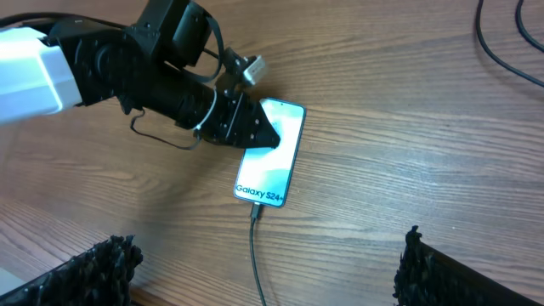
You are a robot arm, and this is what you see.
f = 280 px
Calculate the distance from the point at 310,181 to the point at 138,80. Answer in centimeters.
25.6 centimeters.

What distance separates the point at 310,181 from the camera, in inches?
15.8 inches.

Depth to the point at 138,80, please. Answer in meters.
0.265 meters.

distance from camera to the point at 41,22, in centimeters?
23.0 centimeters.

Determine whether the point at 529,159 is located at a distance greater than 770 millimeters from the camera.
No.

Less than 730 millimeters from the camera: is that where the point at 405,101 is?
Yes.

